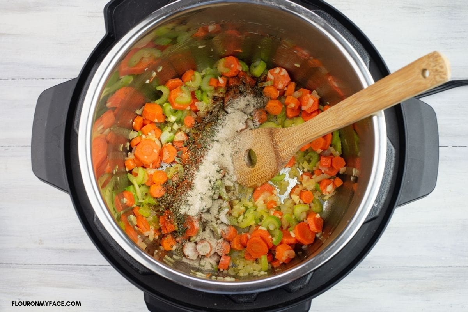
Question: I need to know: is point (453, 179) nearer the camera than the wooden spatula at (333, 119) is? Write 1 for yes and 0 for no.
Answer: 0

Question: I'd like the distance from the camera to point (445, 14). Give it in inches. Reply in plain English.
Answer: The camera sees point (445, 14) at a depth of 20.4 in.

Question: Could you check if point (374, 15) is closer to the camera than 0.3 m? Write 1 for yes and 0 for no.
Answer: 0

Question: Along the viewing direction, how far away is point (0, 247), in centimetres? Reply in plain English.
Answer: From the viewpoint of this photo, point (0, 247) is 52.1 cm away.

